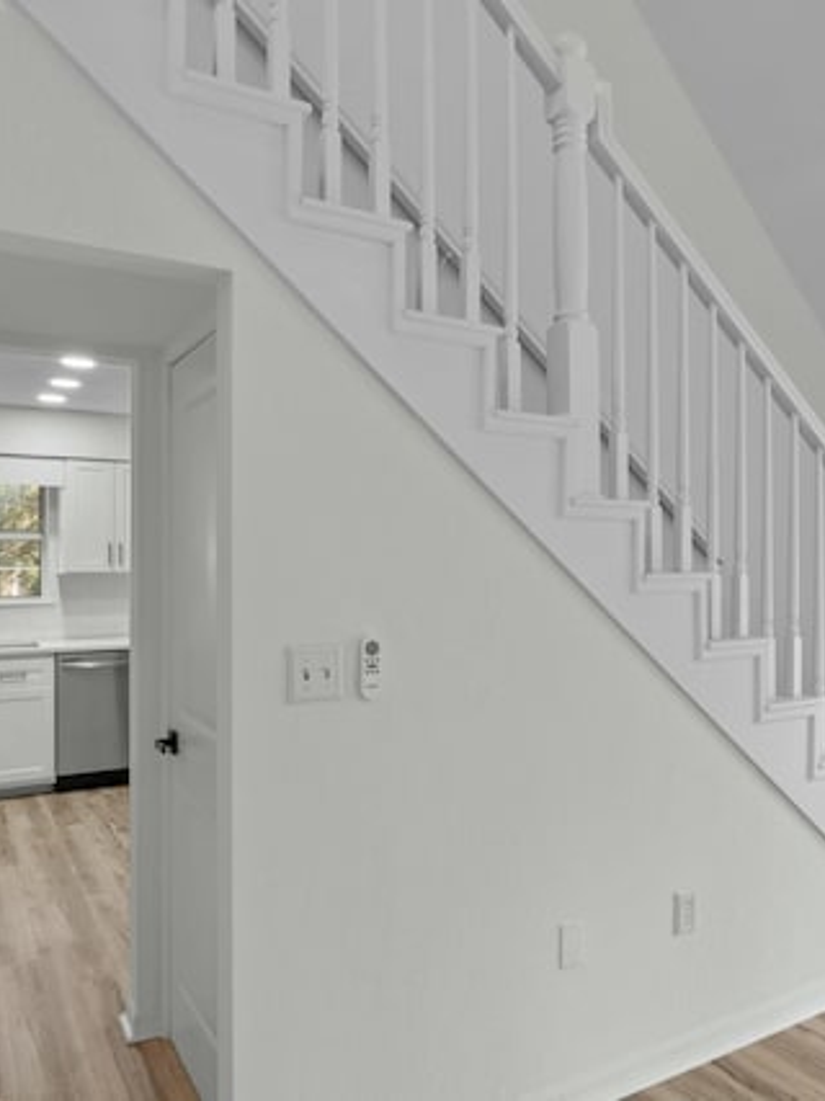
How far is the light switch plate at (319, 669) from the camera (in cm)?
189.9
